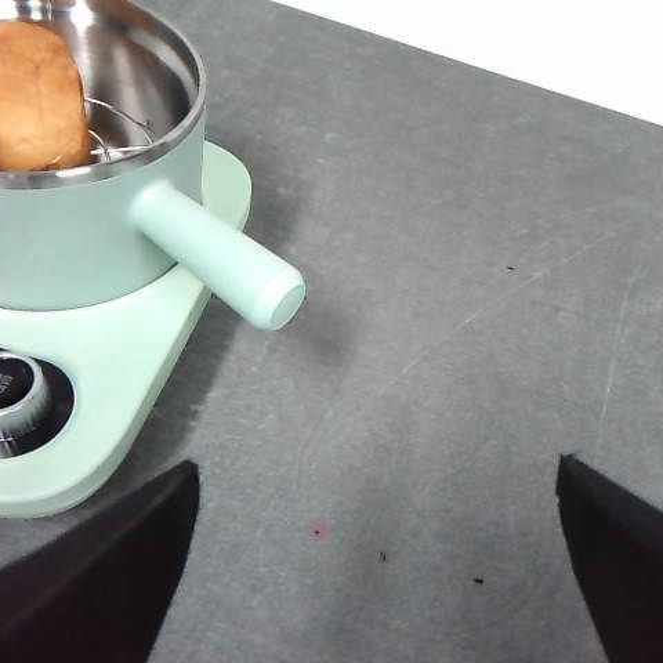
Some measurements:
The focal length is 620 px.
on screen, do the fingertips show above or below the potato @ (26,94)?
below
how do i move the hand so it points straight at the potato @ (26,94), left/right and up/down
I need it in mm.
left 155, up 69
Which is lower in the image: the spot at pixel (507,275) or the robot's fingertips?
the robot's fingertips
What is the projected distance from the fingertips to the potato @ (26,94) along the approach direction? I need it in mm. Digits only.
193
